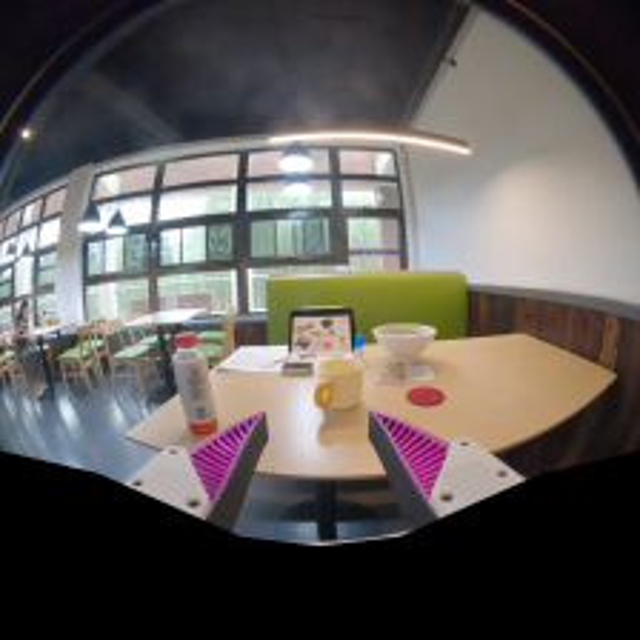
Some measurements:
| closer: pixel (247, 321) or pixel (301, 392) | Pixel (301, 392). |
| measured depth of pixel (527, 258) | 106 cm. |
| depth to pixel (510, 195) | 110 cm. |
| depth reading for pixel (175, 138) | 225 cm. |
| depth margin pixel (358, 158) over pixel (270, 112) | 88 cm. |
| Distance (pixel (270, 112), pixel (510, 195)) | 276 cm. |
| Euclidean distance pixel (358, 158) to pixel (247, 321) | 278 cm. |
